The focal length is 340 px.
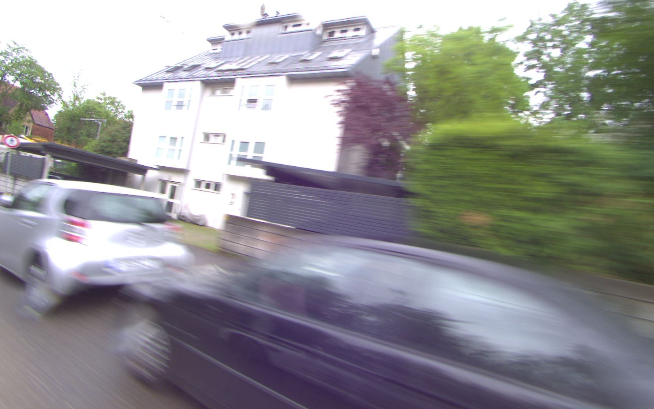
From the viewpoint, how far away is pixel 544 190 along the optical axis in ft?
16.6

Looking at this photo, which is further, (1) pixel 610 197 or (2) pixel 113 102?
(2) pixel 113 102

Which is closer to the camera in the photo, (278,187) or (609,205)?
(609,205)

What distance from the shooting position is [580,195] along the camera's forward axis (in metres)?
4.96

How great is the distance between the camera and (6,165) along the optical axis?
1826 centimetres

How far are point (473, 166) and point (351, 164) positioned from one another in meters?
11.7

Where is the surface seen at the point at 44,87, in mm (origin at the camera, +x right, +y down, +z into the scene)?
(-37509, -15973, 44338)

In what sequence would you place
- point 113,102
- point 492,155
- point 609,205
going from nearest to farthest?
1. point 609,205
2. point 492,155
3. point 113,102

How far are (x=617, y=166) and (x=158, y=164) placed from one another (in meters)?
21.9

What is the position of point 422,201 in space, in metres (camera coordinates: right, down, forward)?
(1.73, -0.22, 6.14)

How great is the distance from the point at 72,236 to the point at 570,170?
6.67 m

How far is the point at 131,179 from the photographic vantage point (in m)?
22.6

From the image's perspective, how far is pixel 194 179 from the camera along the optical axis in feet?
65.7

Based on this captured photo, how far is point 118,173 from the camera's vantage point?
22.8m

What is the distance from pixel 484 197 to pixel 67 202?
5.91 metres

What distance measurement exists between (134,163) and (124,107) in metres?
47.8

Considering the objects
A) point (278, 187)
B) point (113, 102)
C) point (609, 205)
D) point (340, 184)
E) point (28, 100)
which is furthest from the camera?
point (113, 102)

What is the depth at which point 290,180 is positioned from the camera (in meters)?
9.84

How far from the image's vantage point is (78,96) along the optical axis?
178 feet

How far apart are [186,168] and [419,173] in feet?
56.3

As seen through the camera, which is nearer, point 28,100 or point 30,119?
point 28,100

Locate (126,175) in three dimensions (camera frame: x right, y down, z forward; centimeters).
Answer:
(-1336, -242, 2229)

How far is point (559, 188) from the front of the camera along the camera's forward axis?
5.00 m
